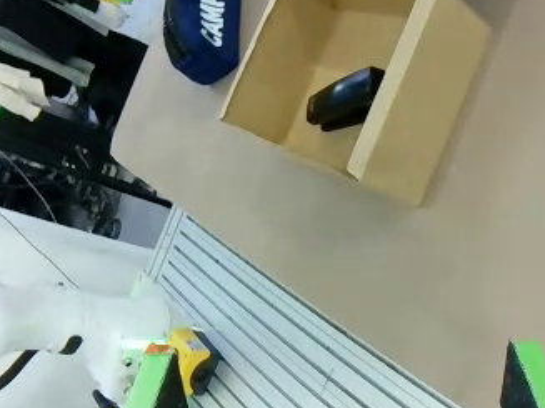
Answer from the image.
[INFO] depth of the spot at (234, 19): 33.7in
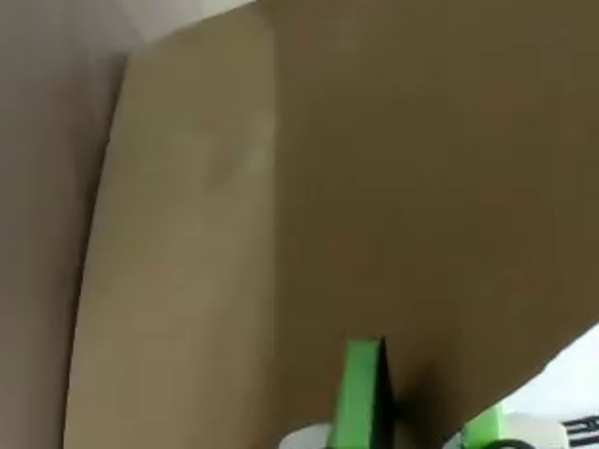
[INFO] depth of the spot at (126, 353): 9.4in
